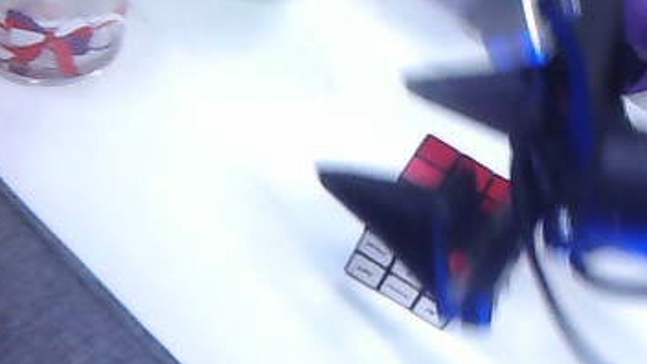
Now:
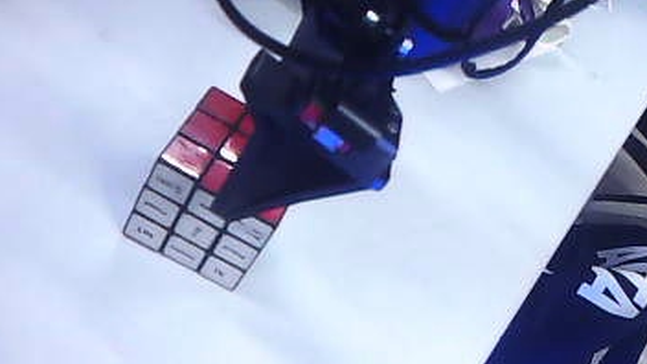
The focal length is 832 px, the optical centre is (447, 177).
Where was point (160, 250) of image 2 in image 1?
[377, 288]
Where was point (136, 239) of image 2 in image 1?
[356, 277]
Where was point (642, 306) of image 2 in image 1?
out of view
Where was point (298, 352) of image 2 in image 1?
out of view
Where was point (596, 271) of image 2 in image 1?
out of view
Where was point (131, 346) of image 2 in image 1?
out of view
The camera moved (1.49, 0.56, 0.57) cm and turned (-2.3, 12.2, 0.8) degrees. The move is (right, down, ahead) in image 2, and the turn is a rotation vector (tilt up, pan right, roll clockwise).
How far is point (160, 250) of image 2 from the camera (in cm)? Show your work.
Match in image 1: (377, 288)
Lens distortion: small
Without the rotation = (377, 288) rotated by (2.3, -12.2, -0.8) degrees = (195, 260)
Disparity in x = 195 - 160 = 35 px
Pixels from centre = 195 - 447 = -252 px
Depth = (focal length * move right - pixels from centre * move ahead) / disparity = (832 * 1.49 - (-252) * 0.57) / 35 = (1239.68 - (-143.64)) / 35 = 1383.32 / 35 = 39.5 cm
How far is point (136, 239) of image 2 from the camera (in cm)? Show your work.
Match in image 1: (356, 277)
Lens distortion: small
Without the rotation = (356, 277) rotated by (2.3, -12.2, -0.8) degrees = (172, 250)
Disparity in x = 172 - 136 = 36 px
Pixels from centre = 172 - 447 = -275 px
Depth = (focal length * move right - pixels from centre * move ahead) / disparity = (832 * 1.49 - (-275) * 0.57) / 36 = (1239.68 - (-156.75)) / 36 = 1396.43 / 36 = 38.8 cm
